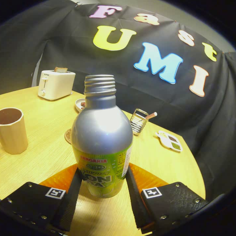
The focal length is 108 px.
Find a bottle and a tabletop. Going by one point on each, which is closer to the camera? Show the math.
Bottle: at (101, 137), depth: about 8.0 cm
Tabletop: at (45, 163), depth: about 20.6 cm
Compare the depths: 8.0 < 20.6
Closer: bottle
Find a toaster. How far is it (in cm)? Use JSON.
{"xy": [55, 84], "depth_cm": 46.0}
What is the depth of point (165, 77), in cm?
57.7
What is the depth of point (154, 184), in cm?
8.1
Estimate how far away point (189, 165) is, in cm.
31.7
